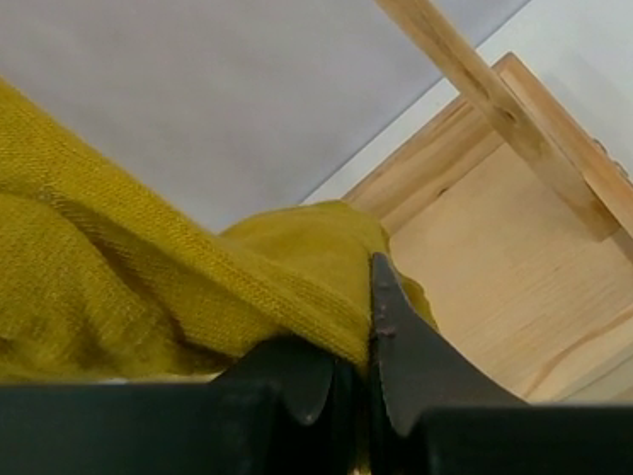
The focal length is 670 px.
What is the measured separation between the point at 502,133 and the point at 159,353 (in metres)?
0.248

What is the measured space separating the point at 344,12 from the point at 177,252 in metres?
0.513

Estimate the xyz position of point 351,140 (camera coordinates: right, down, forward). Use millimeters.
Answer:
(35, -95, 645)

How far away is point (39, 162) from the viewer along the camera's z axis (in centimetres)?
9.9

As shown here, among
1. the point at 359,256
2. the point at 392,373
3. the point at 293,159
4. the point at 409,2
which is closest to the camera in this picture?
the point at 392,373

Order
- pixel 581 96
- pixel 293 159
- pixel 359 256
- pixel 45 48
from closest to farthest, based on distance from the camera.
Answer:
pixel 359 256
pixel 581 96
pixel 45 48
pixel 293 159

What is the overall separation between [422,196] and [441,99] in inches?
4.89

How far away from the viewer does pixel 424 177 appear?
478 millimetres

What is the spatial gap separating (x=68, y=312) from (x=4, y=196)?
20mm

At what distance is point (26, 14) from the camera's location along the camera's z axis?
1.767 ft

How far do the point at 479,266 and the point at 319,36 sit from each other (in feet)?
0.883

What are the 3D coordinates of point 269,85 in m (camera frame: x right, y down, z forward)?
(-0.042, -0.138, 0.602)

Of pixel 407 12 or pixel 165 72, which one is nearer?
pixel 407 12

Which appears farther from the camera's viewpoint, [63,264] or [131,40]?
[131,40]

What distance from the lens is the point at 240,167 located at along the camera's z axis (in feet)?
2.136

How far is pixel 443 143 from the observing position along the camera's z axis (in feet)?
1.518

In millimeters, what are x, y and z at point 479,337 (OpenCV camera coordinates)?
(97, 59, 395)

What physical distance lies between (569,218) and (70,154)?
346mm

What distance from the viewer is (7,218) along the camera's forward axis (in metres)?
0.098

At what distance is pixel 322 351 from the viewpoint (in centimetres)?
9.3

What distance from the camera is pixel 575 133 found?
1.146 feet

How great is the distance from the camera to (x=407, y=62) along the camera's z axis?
60.2 cm
